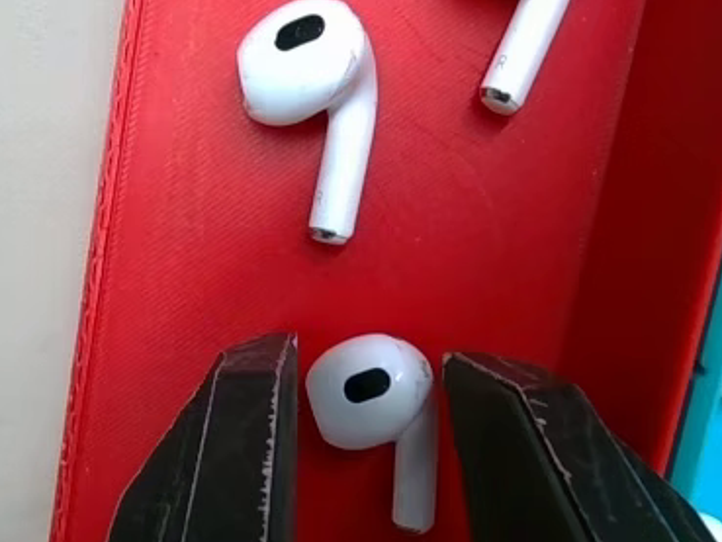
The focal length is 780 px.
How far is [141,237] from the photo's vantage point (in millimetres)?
112

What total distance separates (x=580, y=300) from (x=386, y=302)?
0.03 metres

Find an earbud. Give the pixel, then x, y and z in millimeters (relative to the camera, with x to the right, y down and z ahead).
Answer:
(368, 400), at (1, 18, 107)

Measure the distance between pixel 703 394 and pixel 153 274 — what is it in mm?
75

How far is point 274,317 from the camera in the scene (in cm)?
11.4

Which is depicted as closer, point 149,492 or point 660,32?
point 149,492

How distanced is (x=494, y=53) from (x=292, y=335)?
5.3 cm

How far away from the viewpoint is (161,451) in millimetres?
69

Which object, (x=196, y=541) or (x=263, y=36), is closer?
(x=196, y=541)

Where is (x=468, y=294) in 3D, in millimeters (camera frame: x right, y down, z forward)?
(16, 4, 117)

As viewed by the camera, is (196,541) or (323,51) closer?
(196,541)

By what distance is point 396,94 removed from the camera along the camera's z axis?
0.376 feet

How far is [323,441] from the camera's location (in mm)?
115

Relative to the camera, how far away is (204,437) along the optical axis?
7.0cm

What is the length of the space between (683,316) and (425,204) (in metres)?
0.04

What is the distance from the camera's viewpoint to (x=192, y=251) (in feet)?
0.37

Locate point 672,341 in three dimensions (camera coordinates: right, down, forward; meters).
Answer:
(0.038, 0.009, 0.096)

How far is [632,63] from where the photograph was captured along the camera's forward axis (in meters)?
0.12
